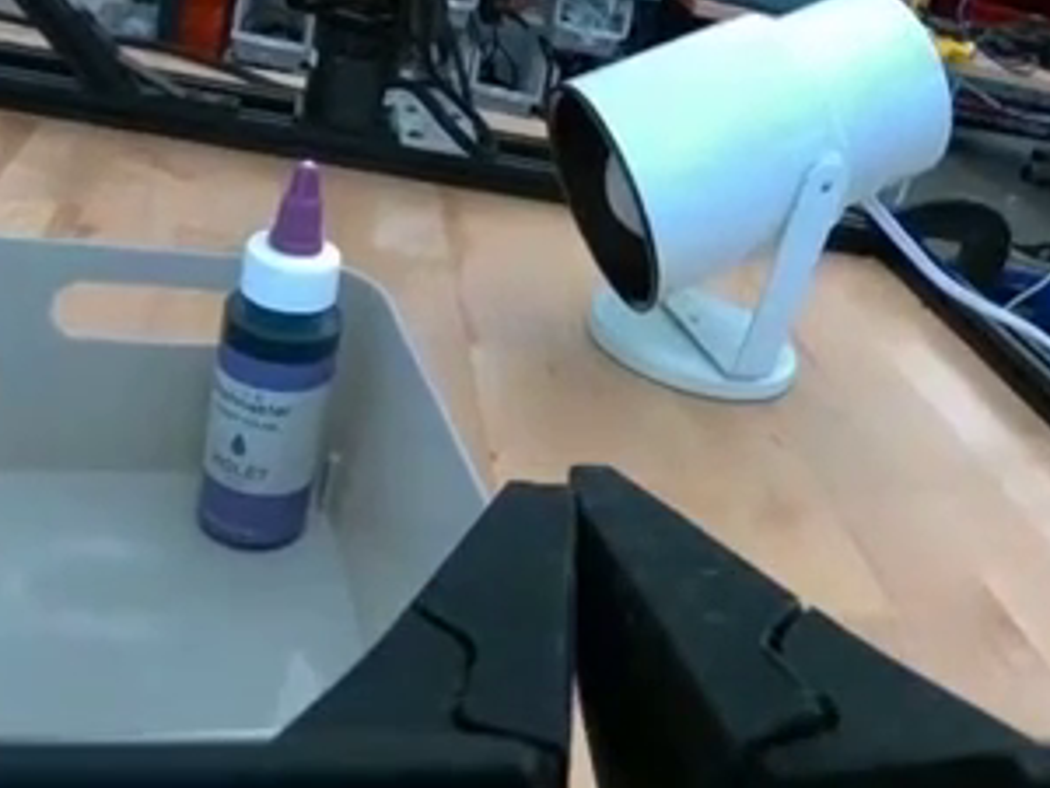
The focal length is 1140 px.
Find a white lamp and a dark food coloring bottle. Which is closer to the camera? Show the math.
White lamp: pixel (750, 127), depth: about 45.9 cm
Dark food coloring bottle: pixel (278, 341), depth: about 31.7 cm
Comparison: 31.7 < 45.9
Closer: dark food coloring bottle
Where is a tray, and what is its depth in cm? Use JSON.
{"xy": [50, 618], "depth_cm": 30.8}
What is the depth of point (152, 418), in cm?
35.9
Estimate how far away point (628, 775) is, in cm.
8.3
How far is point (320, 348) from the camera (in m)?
0.32
